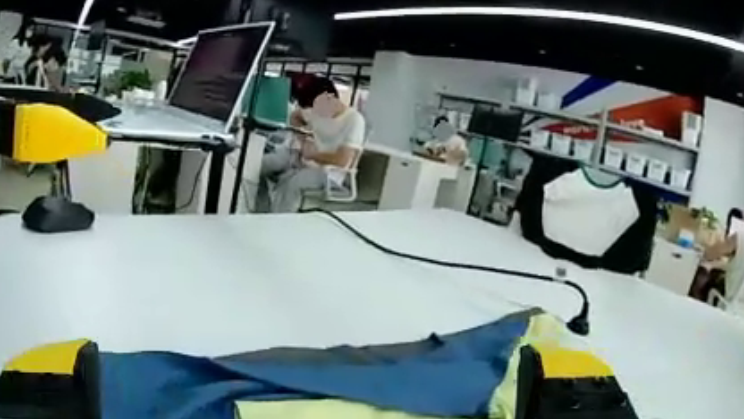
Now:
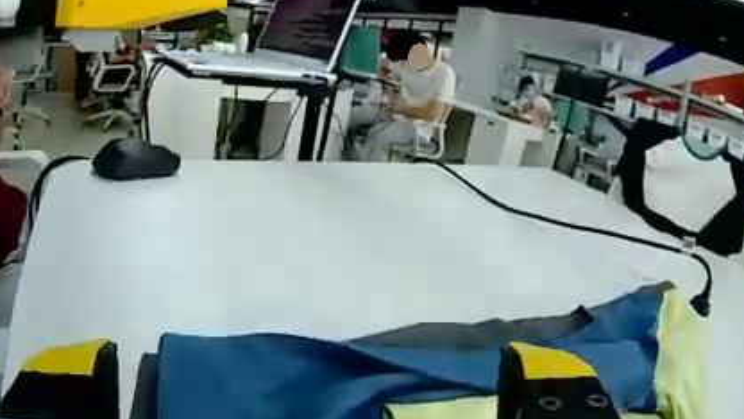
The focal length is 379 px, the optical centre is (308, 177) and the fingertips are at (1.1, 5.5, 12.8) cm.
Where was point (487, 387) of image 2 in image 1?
[327, 393]
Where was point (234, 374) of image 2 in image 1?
[125, 377]
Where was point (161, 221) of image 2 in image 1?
[82, 267]
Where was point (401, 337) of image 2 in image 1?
[260, 356]
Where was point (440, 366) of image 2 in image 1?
[289, 377]
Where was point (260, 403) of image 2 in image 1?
[143, 396]
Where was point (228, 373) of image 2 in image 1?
[121, 376]
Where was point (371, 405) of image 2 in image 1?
[224, 401]
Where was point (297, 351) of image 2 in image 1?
[174, 364]
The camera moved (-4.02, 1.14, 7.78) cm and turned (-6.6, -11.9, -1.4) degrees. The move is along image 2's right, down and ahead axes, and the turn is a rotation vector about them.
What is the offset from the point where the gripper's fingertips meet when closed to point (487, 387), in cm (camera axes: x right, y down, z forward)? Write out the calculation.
In image 1: (327, 393)
Lens distortion: too large to triangulate
Estimated depth ≈ 15.5 cm
Right of the camera ≈ 9.1 cm
Down from the camera ≈ 10.7 cm
Offset = (right, down, depth) - fingertips = (9.1, 10.7, 15.5) - (1.1, 5.5, 12.8) = (8.0, 5.2, 2.7) cm
Would the fingertips close on that exact spot? no
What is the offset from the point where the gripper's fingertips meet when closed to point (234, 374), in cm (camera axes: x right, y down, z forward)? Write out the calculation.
In image 1: (125, 377)
Lens distortion: too large to triangulate
Estimated depth ≈ 15.4 cm
Right of the camera ≈ -3.4 cm
Down from the camera ≈ 9.0 cm
Offset = (right, down, depth) - fingertips = (-3.4, 9.0, 15.4) - (1.1, 5.5, 12.8) = (-4.5, 3.5, 2.6) cm
Would the fingertips close on that exact spot? no
